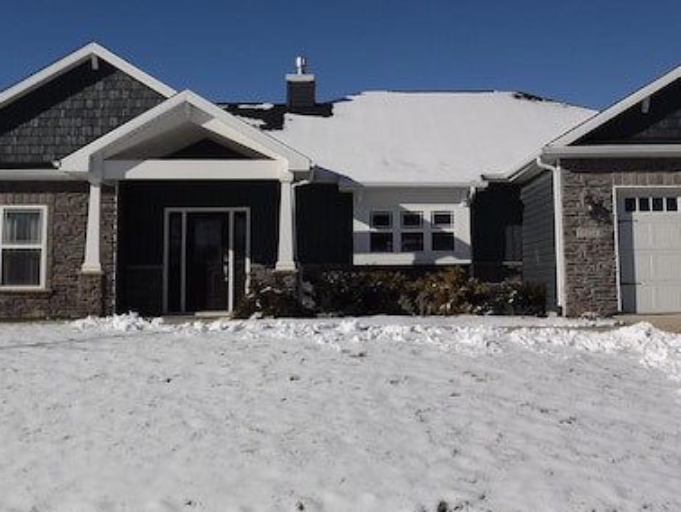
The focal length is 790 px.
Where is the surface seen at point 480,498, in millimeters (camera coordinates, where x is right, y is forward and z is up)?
(971, 5564, -1667)

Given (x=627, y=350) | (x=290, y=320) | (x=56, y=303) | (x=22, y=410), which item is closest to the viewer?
(x=22, y=410)

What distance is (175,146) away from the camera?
15.7 meters

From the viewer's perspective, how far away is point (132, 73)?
1578 cm

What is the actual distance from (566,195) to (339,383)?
699 cm

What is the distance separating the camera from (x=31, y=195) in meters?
15.2

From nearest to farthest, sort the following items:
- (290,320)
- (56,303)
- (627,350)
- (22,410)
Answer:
(22,410) → (627,350) → (290,320) → (56,303)

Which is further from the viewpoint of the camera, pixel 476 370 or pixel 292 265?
pixel 292 265

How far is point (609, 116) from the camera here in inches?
538

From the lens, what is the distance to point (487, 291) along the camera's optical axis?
1447 centimetres

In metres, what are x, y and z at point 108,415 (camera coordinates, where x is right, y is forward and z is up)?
(-2.08, 7.38, -1.43)

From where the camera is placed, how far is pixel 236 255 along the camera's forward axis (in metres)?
16.0

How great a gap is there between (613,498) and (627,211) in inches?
361

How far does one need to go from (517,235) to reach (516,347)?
669 cm

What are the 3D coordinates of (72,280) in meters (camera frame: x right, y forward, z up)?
(-4.96, 15.02, -0.43)

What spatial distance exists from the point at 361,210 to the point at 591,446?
34.1 ft

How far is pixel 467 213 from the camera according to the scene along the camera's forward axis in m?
16.4

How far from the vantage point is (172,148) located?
1574 cm

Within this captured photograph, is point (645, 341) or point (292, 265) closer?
point (645, 341)

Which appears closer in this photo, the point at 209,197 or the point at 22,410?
the point at 22,410

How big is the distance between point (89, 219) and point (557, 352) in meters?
8.82

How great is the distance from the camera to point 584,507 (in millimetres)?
5426

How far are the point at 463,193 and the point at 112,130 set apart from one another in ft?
23.5
